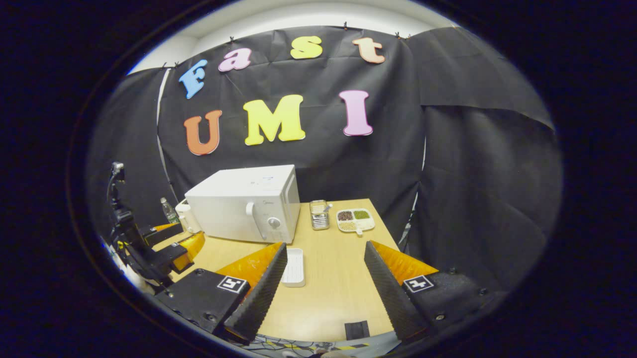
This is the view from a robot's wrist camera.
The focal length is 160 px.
Estimate depth: the spot at (236,86). No need to be exact.
705mm
Which is further off, the wooden table at (343,278) or the spot at (192,180)?
The spot at (192,180)
In terms of distance to the camera, which is greater: the spot at (261,198) or the spot at (378,196)?
The spot at (378,196)
I'd like the distance from the camera to the white food tray at (293,267). No need to be exact.
435mm
